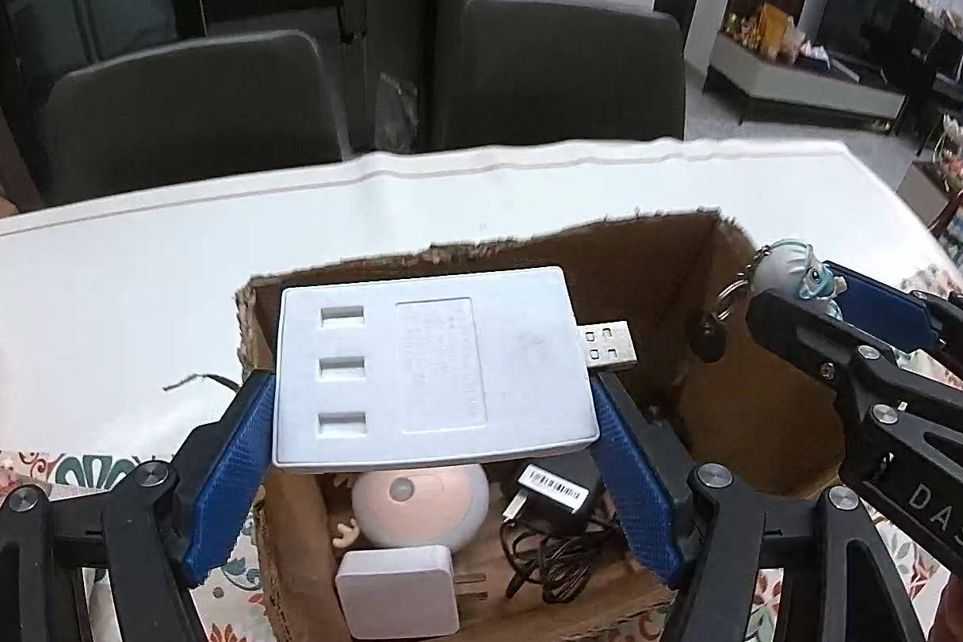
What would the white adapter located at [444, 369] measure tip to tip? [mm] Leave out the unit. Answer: 73
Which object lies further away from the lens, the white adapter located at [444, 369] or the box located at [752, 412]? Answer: box
